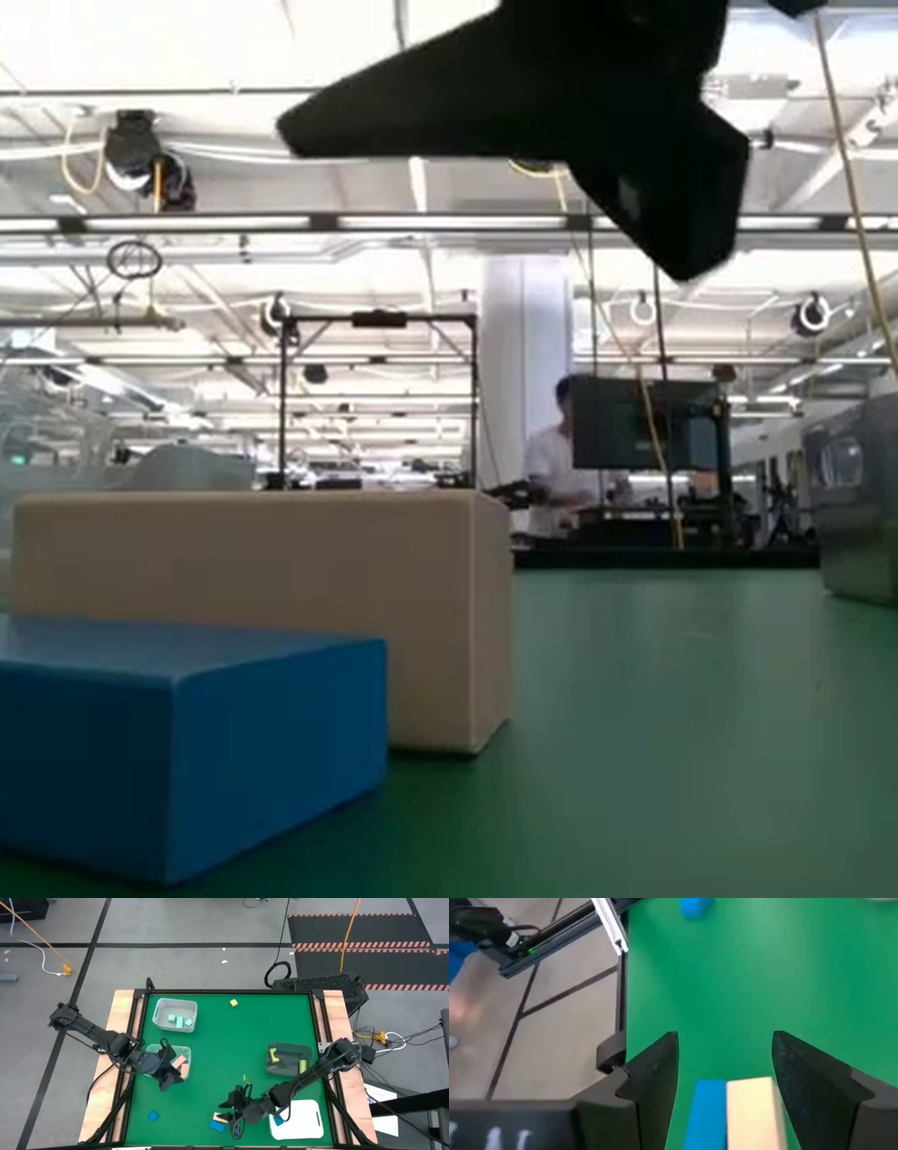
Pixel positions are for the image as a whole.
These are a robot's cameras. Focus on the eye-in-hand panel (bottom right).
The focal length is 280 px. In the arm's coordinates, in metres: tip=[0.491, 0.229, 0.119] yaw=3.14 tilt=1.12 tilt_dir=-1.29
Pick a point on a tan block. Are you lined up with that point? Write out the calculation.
Tan block: pixel (753, 1111)
Spot straight below the gripper: (796, 1114)
Error right in the image ~ -0.018 m
Error up in the image ~ -0.003 m
Image right, in the arm's axes = (cos(yaw), sin(yaw)) = (cos(3.14), sin(3.14)) = (-1.000, 0.002)
Image up, in the arm's axes = (-sin(yaw), cos(yaw)) = (-0.002, -1.000)
Move = error right * image right + error up * image up = -0.018 * (-1.000, 0.002) + (-0.003) * (-0.002, -1.000) = (0.018, 0.003) m
Target = tip + move = (0.491, 0.229) + (0.018, 0.003) = (0.509, 0.232) m
Length of the move = sqrt(0.018**2 + 0.003**2) = 0.018 m
Lined up (within 0.02 m)? 0.018 < 0.02, so yes
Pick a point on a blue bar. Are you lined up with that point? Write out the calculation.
Blue bar: pixel (709, 1115)
Spot straight below the gripper: (796, 1114)
Error right in the image ~ -0.053 m
Error up in the image ~ 0.002 m
Image right, in the arm's axes = (cos(yaw), sin(yaw)) = (cos(3.14), sin(3.14)) = (-1.000, 0.002)
Image up, in the arm's axes = (-sin(yaw), cos(yaw)) = (-0.002, -1.000)
Move = error right * image right + error up * image up = -0.053 * (-1.000, 0.002) + 0.002 * (-0.002, -1.000) = (0.053, -0.002) m
Target = tip + move = (0.491, 0.229) + (0.053, -0.002) = (0.544, 0.227) m
Length of the move = sqrt(0.053**2 + (-0.002)**2) = 0.053 m
Lined up (within 0.02 m)? 0.053 >= 0.02, so no
